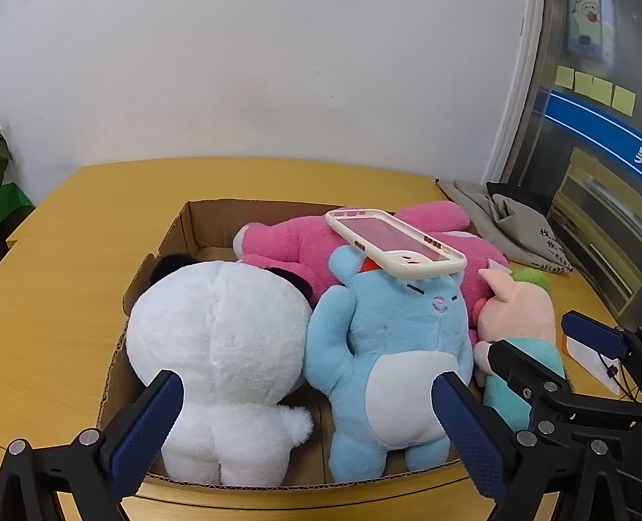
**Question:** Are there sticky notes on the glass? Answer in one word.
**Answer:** Yes

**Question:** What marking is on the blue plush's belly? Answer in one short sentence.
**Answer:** It has a large white patch on its belly.

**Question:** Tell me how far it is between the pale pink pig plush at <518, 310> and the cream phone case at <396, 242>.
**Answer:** Close to 6.0in.

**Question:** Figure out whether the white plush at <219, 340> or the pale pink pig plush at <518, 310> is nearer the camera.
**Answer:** The white plush is in front.

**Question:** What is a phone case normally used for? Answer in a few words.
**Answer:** Protecting a phone

